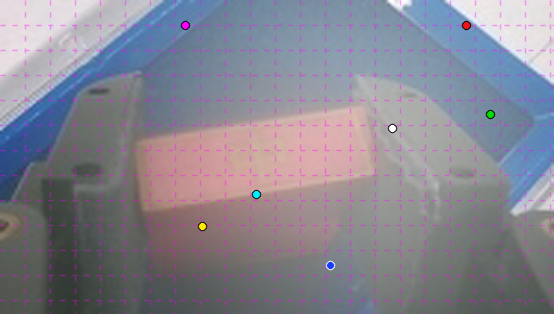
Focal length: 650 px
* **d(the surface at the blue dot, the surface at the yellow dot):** 4 cm.
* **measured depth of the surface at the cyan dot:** 9 cm.
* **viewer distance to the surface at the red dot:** 15 cm.
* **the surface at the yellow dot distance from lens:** 10 cm.
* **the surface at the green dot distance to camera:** 14 cm.
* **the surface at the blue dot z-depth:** 12 cm.
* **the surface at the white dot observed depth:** 9 cm.
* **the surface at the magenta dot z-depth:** 14 cm.
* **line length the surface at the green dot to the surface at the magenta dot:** 7 cm.
